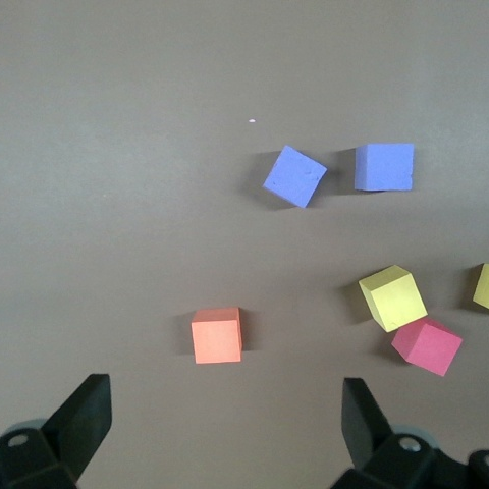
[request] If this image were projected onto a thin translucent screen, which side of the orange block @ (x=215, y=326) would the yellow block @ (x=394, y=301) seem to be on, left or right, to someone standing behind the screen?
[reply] Left
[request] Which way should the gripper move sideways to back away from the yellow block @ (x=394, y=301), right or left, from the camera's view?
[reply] Left
